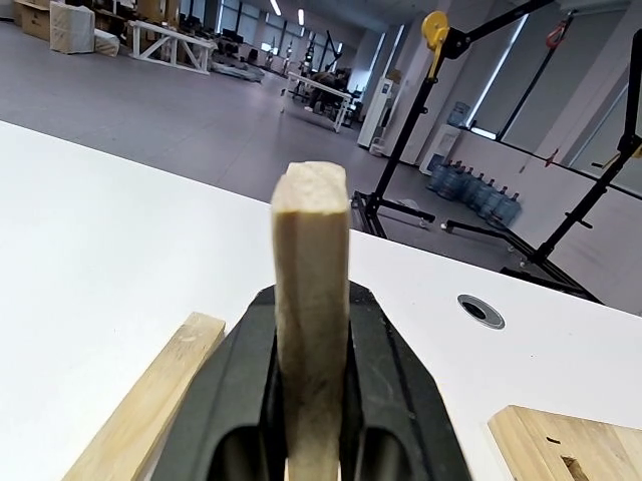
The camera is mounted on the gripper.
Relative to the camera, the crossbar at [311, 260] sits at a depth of 53 mm.
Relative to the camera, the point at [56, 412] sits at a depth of 148 mm.
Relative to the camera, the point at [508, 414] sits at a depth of 214 mm.
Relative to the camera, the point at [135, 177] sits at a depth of 368 mm.
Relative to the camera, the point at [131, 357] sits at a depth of 184 mm.
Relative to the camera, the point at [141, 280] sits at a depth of 238 mm.
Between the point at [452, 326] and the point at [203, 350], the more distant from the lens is the point at [452, 326].
